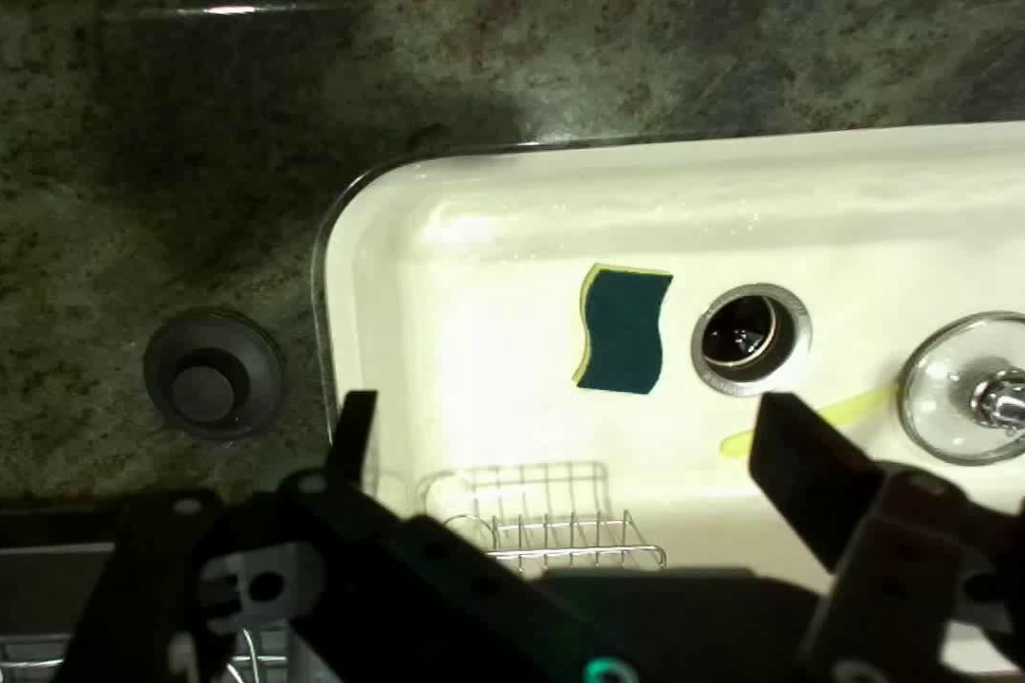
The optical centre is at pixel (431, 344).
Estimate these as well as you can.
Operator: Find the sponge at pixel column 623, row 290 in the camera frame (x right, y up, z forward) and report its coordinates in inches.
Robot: (6.9, 1.9, 24.9)
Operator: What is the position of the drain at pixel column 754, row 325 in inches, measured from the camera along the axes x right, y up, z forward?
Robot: (12.1, 0.7, 26.0)
